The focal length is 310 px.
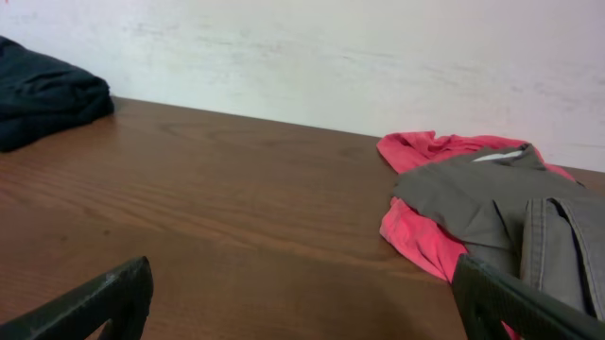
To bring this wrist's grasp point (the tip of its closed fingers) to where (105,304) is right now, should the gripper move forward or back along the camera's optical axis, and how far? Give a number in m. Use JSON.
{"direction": "back", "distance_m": 0.018}

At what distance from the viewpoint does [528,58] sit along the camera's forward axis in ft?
1.643

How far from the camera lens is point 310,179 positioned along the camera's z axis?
1.485 feet

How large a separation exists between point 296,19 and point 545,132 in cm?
49.6

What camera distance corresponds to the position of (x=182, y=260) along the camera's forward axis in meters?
0.304

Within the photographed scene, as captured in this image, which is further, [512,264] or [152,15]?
[152,15]

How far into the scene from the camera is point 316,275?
305 mm

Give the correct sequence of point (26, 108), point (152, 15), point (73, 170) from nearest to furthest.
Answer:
point (73, 170) → point (26, 108) → point (152, 15)

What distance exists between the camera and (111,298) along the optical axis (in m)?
0.078

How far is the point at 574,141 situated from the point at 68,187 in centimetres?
81.6

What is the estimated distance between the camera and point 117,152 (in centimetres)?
46.2

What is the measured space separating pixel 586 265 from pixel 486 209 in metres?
0.110

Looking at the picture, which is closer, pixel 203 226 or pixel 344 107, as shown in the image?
pixel 203 226

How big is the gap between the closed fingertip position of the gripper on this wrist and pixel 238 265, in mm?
228

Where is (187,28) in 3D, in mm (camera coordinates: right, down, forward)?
(-207, -258, 562)

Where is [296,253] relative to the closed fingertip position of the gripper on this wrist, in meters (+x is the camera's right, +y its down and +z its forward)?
(-0.003, 0.056, 0.232)

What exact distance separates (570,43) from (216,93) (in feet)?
2.010

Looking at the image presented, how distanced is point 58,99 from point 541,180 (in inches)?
29.26

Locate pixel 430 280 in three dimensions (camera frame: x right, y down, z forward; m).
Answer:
(0.135, 0.115, 0.314)

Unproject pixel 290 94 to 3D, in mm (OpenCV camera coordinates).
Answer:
(-17, -142, 592)

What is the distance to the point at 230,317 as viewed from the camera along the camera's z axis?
0.844 ft

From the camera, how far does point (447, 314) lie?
0.281 meters

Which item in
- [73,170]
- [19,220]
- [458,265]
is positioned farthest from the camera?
[73,170]

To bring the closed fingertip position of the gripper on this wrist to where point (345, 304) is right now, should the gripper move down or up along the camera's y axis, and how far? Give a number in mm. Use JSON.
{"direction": "down", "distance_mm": 89}

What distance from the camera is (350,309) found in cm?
27.6

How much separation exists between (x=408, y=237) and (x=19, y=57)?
0.702 meters

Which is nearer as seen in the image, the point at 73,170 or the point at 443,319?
the point at 443,319
